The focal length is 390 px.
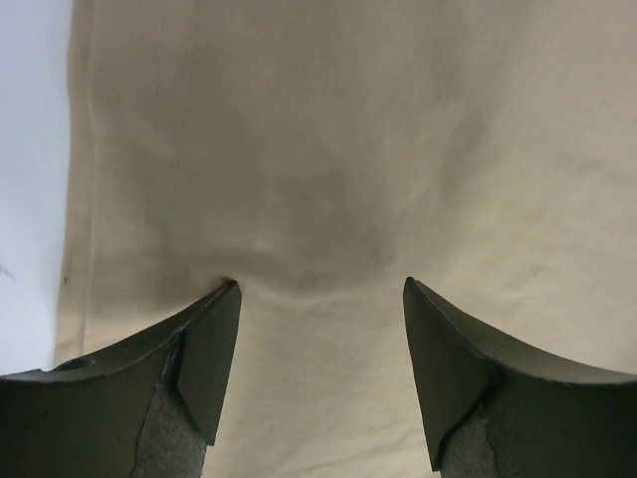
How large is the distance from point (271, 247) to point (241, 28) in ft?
0.240

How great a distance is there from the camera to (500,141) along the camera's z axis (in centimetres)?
14.6

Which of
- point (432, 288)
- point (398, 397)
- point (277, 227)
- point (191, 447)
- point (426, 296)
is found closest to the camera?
point (191, 447)

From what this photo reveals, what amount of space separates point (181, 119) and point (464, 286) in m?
0.142

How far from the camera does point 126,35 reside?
10.0 cm

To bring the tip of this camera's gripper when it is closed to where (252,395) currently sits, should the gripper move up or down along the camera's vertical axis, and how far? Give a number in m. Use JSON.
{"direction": "down", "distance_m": 0.058}

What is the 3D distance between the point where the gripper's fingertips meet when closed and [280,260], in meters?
0.019

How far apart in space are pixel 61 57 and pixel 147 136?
0.027m

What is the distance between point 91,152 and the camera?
0.371ft

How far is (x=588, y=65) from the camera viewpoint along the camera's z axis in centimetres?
13.7

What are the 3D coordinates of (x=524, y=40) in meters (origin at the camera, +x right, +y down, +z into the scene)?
(0.066, -0.066, 0.126)

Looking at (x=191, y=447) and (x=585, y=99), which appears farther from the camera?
(x=585, y=99)

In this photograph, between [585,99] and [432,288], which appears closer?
[585,99]

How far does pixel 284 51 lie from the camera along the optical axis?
0.111m

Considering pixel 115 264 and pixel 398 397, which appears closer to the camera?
pixel 115 264

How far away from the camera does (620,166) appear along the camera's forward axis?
0.552 ft

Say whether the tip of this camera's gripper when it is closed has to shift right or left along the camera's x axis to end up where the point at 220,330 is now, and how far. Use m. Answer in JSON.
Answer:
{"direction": "left", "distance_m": 0.030}

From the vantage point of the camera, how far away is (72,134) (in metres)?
0.109

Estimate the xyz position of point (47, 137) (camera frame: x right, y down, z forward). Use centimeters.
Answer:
(-7.8, -2.9, 10.8)

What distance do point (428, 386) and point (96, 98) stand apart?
0.405 feet

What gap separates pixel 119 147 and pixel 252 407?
0.142 metres

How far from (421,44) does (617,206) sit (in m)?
0.133

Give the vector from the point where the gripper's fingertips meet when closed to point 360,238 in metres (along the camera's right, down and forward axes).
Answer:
(0.016, -0.019, 0.005)

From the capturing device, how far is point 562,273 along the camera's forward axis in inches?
7.84

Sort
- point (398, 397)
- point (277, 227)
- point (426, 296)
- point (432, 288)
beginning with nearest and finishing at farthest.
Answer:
point (426, 296) → point (277, 227) → point (432, 288) → point (398, 397)

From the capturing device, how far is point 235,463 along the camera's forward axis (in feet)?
0.729

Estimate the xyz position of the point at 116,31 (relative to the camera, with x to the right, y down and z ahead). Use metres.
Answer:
(-0.053, -0.054, 0.099)
